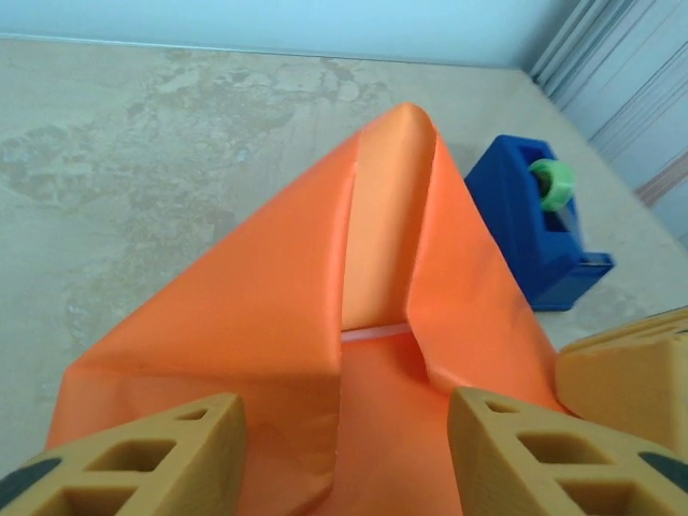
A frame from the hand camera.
**Question:** Give the depth of the spot at (36, 411) relative to the camera. Report lengths in cm.
**Answer:** 21.5 centimeters

**Question:** Estimate how far from the lens the spot at (456, 349) is. Report lengths in cm.
**Answer:** 12.8 centimeters

**Question:** Would the spot at (670, 144) be more than 81 centimeters from the camera in this shot?
**Answer:** no

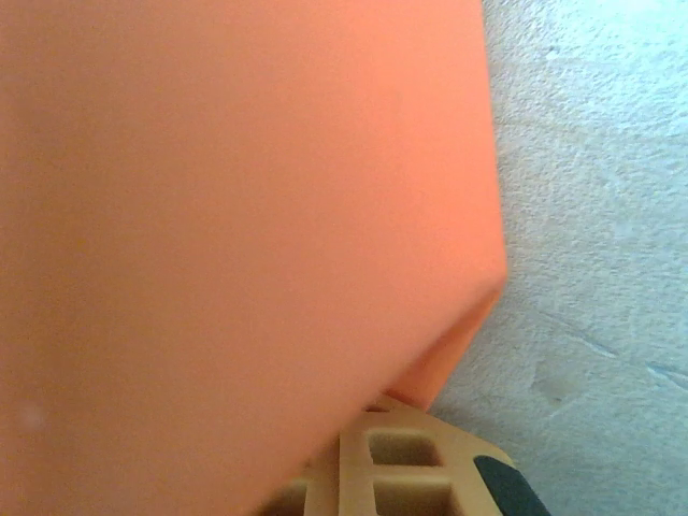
**Question:** Give the depth of the spot at (400, 168) relative to the camera. Report lengths in cm.
**Answer:** 6.5 centimeters

**Question:** Estimate how far from the lens the spot at (433, 450) is. Report lengths in cm.
**Answer:** 6.9 centimeters

**Question:** Would the spot at (598, 343) be more than 10 centimeters from the camera in this shot?
**Answer:** no

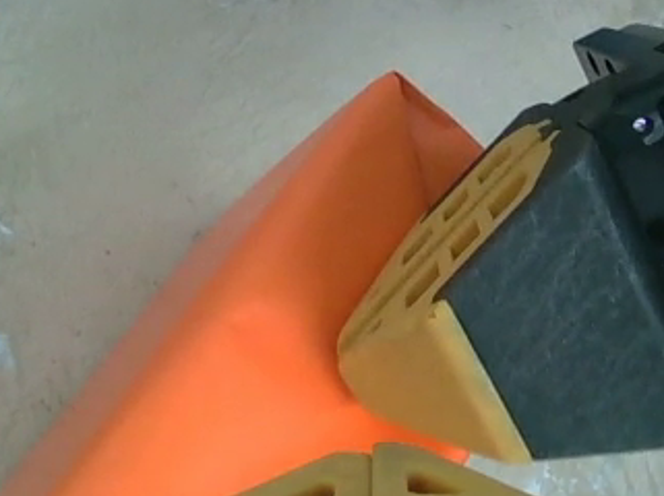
**Question:** Give the depth of the spot at (480, 401) relative to the camera. Report lengths in cm.
**Answer:** 14.5 centimeters

**Question:** Estimate how far from the lens the spot at (377, 21) is. Report lengths in cm.
**Answer:** 38.6 centimeters

**Question:** Would the spot at (497, 226) be more than 30 centimeters from the camera in this shot?
**Answer:** no

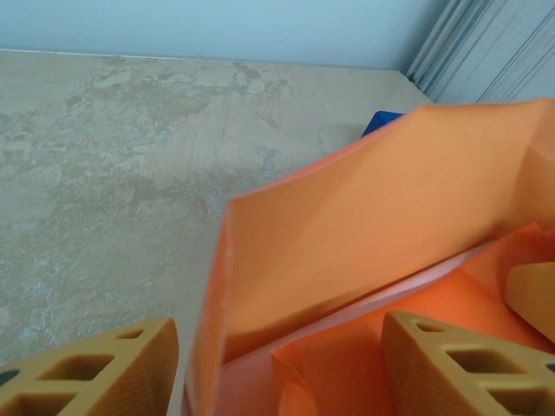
**Question:** Give the depth of the spot at (427, 302) relative to the camera. Report lengths in cm.
**Answer:** 11.0 centimeters

**Question:** Estimate how far from the lens the spot at (155, 144) is. Report lengths in cm.
**Answer:** 33.8 centimeters

**Question:** Would the spot at (378, 121) be more than 90 centimeters from the camera in this shot?
**Answer:** no

